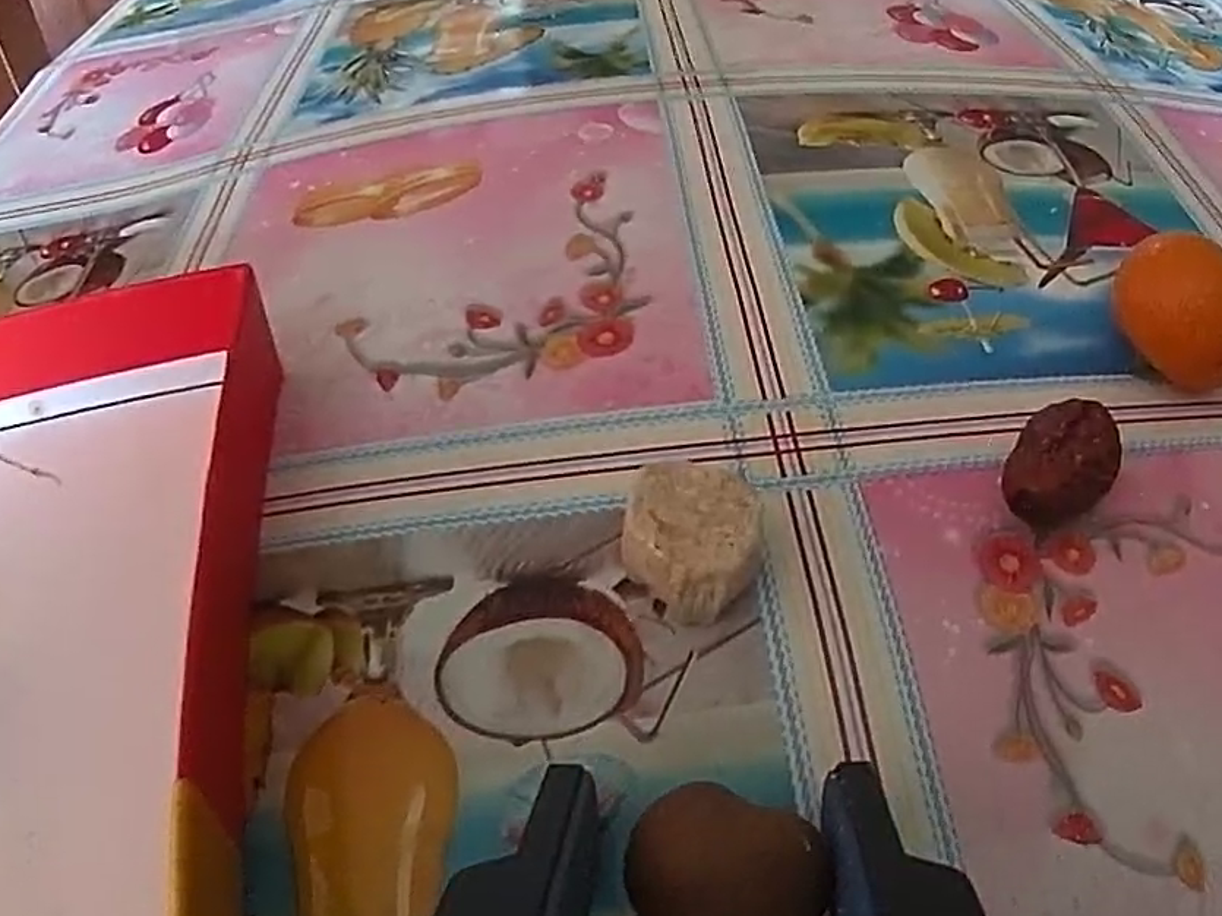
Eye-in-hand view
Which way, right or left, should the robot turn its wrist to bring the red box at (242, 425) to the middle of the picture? Left.
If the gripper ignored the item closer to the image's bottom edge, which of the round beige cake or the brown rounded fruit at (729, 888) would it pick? The round beige cake.
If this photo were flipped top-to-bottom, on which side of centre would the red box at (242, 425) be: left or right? Left.
